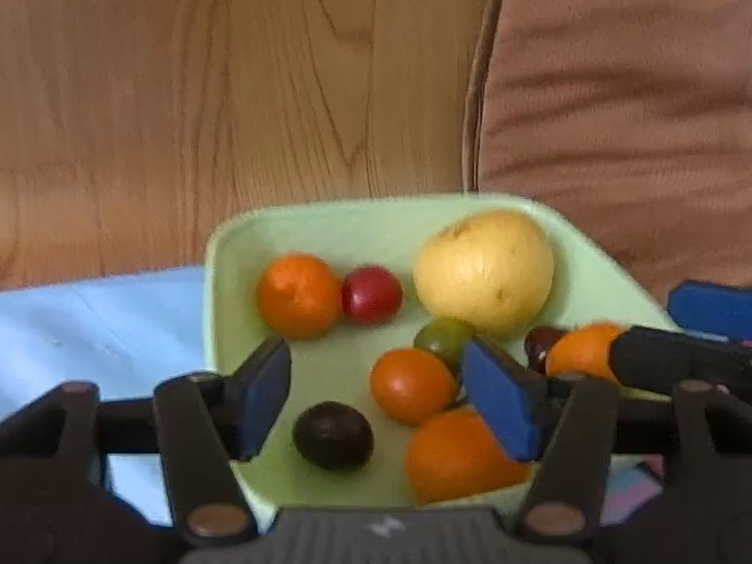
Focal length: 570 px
(1) Which is further off, the lemon or the brown cushion?
Solution: the brown cushion
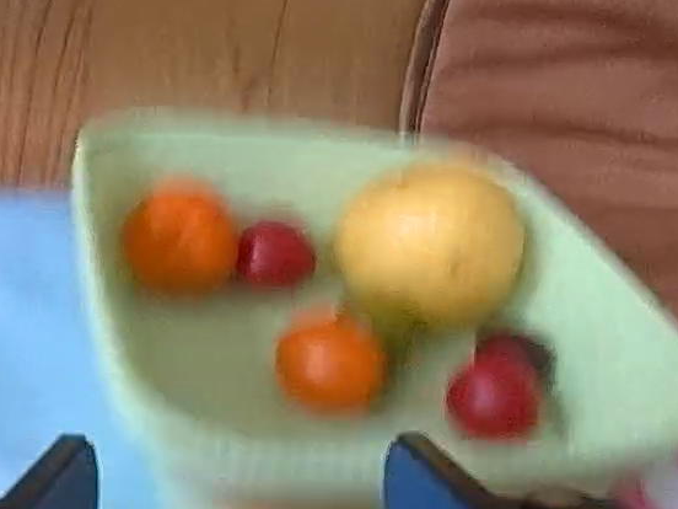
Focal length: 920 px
(2) Which is further off, the light green basket or the yellow fruit?
Solution: the yellow fruit
